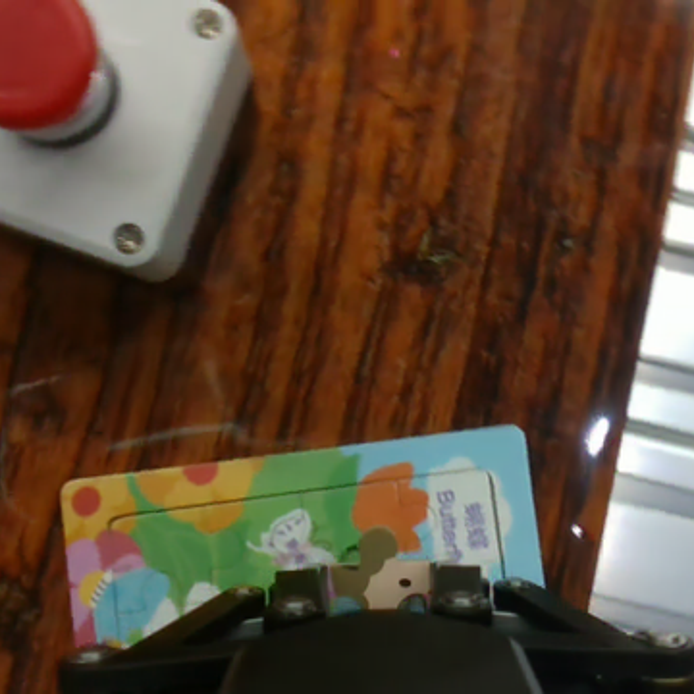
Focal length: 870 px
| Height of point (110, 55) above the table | 69 mm |
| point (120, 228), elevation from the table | 67 mm |
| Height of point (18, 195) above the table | 68 mm |
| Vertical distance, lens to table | 286 mm |
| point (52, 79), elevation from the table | 97 mm |
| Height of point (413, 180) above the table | 0 mm |
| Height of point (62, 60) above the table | 97 mm |
